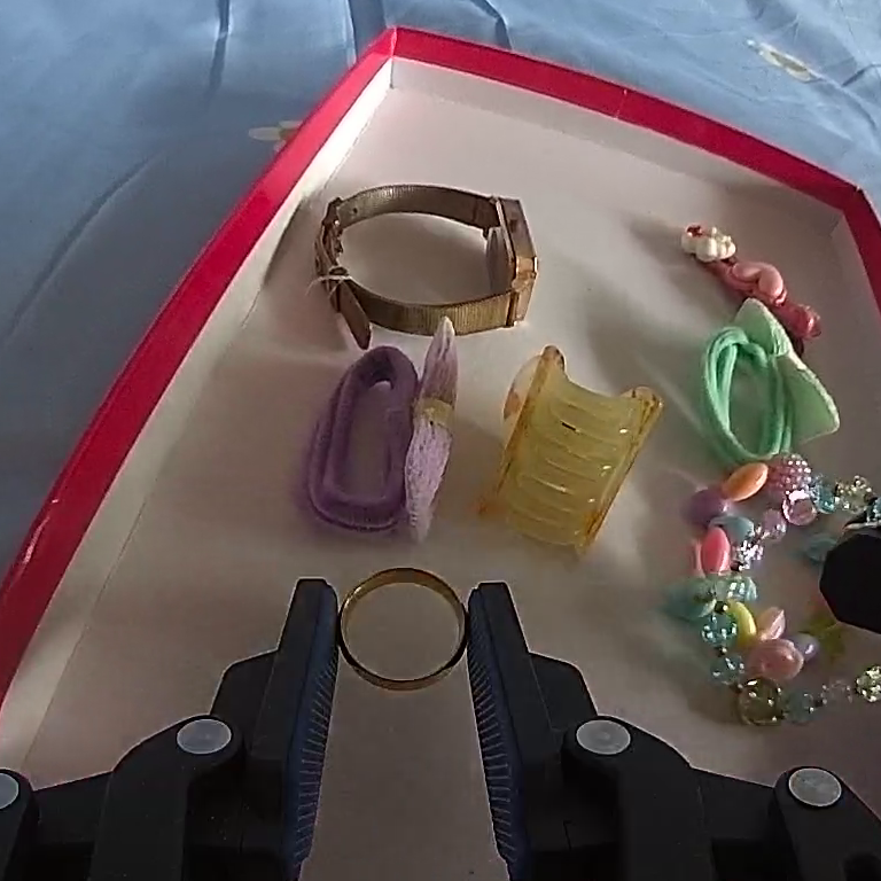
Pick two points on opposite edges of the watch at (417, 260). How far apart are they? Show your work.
Actual size ≈ 5.8 cm
Endpoints: (318, 274), (533, 244)
Size in pixels = √((533 − 318)² + (274 − 244)²) = 217 px
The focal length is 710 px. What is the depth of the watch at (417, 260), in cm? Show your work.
Distance from the camera = focal length × actual size / size in pixels = 710 × 5.8 / 217 = 19.0 cm
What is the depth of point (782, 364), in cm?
18.0
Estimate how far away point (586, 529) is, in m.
0.15
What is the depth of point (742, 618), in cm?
14.2
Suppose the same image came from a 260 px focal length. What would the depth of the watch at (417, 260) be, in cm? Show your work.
Distance from the camera = focal length × actual size / size in pixels = 260 × 5.8 / 217 = 6.9 cm
